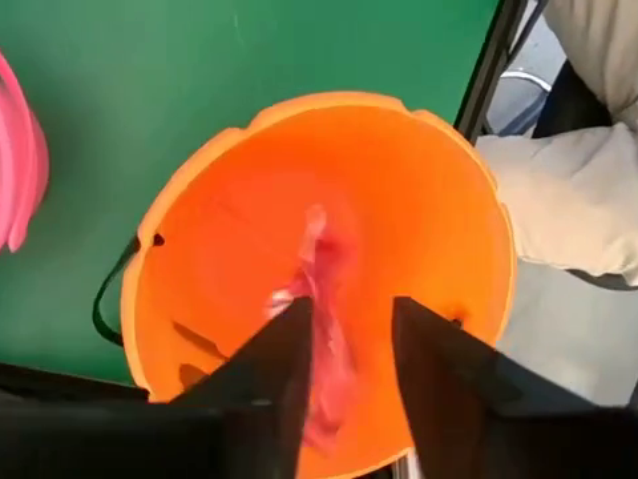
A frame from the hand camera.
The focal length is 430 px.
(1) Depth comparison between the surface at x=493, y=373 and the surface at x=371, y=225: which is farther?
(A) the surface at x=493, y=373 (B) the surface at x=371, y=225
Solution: (B) the surface at x=371, y=225
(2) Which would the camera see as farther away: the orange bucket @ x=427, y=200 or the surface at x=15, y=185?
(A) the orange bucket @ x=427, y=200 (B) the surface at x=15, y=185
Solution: (A) the orange bucket @ x=427, y=200
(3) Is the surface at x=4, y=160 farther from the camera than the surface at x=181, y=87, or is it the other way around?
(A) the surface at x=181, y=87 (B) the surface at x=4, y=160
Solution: (A) the surface at x=181, y=87
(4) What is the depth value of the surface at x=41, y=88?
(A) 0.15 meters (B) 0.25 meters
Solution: (B) 0.25 meters
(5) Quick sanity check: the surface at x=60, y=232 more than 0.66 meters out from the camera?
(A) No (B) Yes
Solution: (A) No
